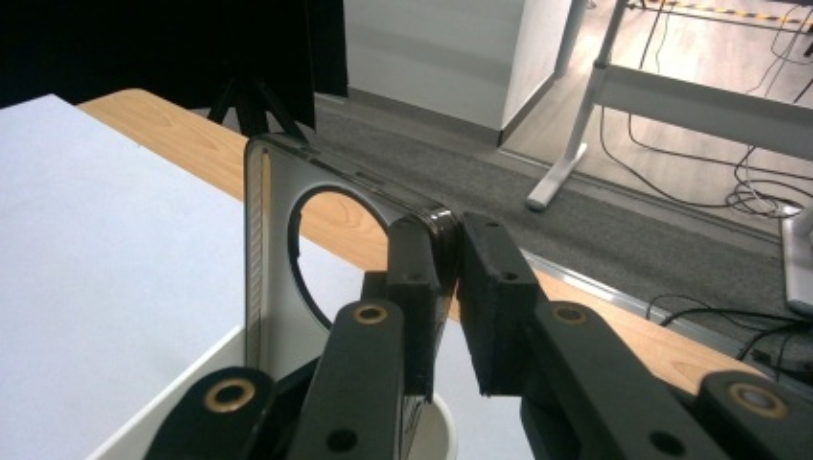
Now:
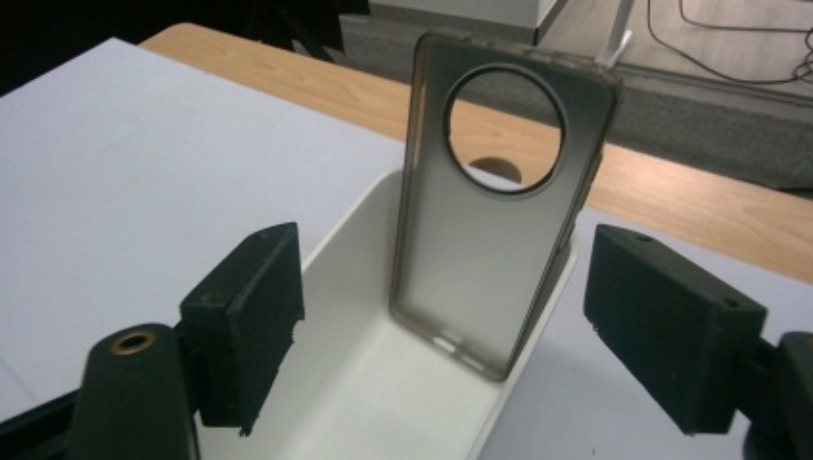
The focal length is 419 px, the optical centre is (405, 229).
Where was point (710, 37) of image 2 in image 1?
[655, 158]
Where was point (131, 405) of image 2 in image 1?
on the gripper
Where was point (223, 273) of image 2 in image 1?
on the gripper
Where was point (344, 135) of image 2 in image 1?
hidden
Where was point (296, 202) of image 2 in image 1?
[189, 306]
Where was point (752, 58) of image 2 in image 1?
[691, 182]
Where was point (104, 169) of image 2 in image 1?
out of view
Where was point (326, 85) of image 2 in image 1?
hidden
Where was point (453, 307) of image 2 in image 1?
out of view
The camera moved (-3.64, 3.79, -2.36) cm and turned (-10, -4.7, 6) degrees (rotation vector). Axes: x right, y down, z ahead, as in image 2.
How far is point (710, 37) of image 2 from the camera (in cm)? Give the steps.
In image 1: (655, 158)
Lens distortion: small
Without the rotation = (655, 158) rotated by (10, 4.7, -6) degrees = (706, 42)
Disparity in y = 42 − 37 = 5 px, too small to triangulate
Depth ≈ 154.3 cm
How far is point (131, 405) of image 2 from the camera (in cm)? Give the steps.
In image 1: it moves with the camera, so can't triangulate
Depth ≈ 5.0 cm
